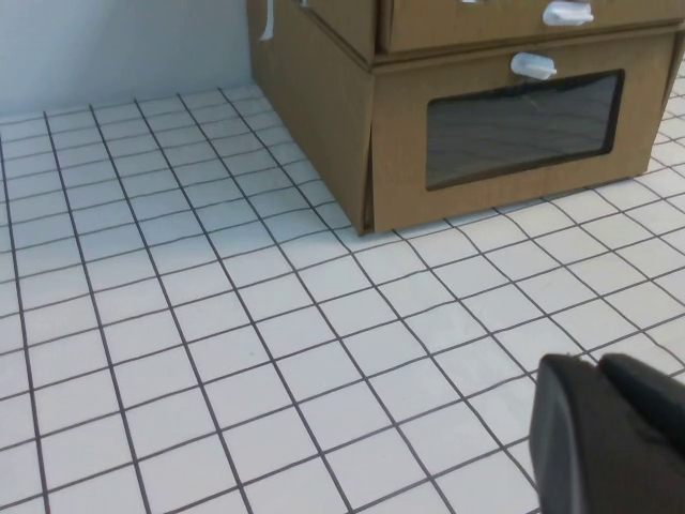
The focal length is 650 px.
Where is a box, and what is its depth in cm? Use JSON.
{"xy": [371, 127], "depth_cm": 45.7}
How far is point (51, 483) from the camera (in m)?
0.35
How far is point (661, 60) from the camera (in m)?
0.52
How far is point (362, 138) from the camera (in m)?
0.47
